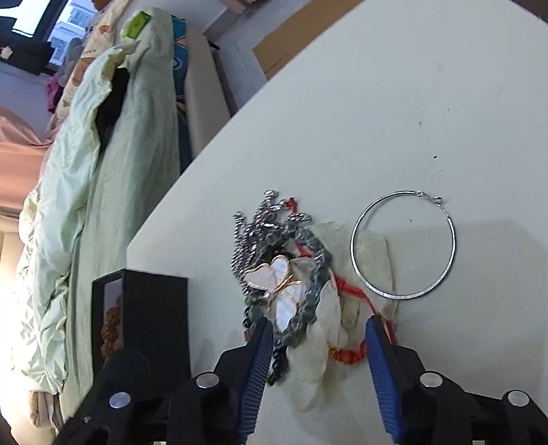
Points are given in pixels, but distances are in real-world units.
How far would I have to move to get from point <485, 222> to point <539, 398> in a straight line?
8 centimeters
How far would I have to move to get from point <330, 107> to point <412, 383> in a straight line?
16 centimeters
How far would I have to move to get from point <271, 94> to point <339, 392> in a straight line?
22 centimeters
